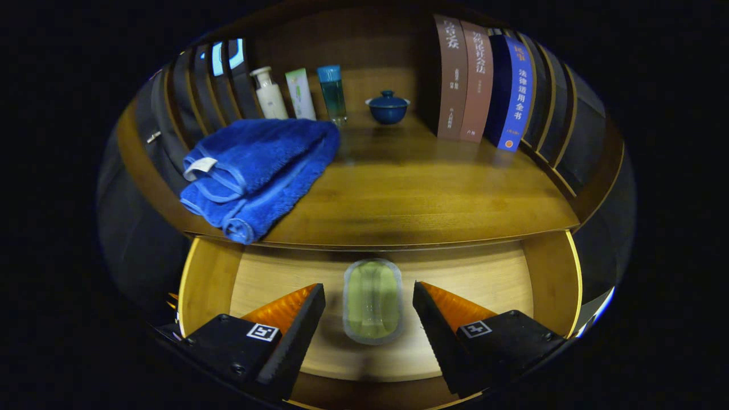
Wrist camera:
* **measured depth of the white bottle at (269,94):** 24 centimetres
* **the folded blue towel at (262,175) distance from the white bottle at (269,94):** 25 centimetres
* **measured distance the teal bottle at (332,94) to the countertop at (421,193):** 26 centimetres
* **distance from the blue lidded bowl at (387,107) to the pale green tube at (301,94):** 16 centimetres
